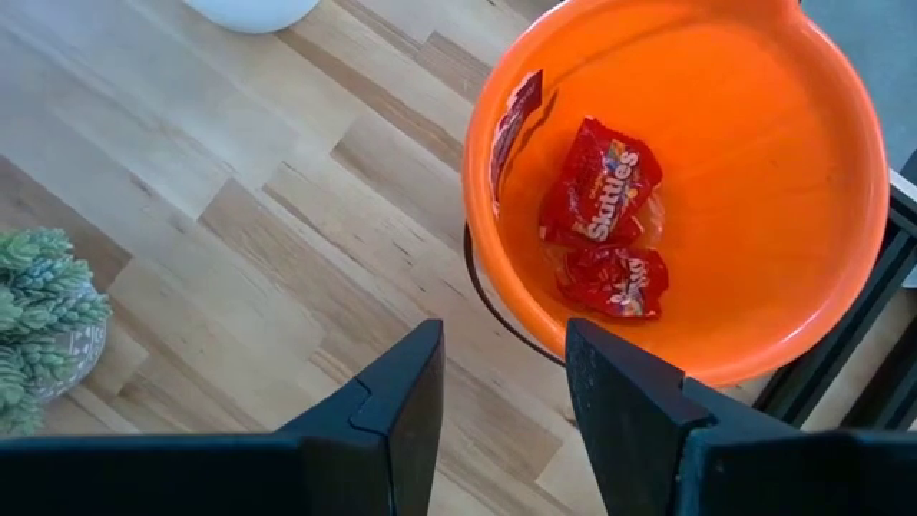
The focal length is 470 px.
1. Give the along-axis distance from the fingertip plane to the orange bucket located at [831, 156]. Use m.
0.104 m
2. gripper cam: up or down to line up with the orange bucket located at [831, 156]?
up
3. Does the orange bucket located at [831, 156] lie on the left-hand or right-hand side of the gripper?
right
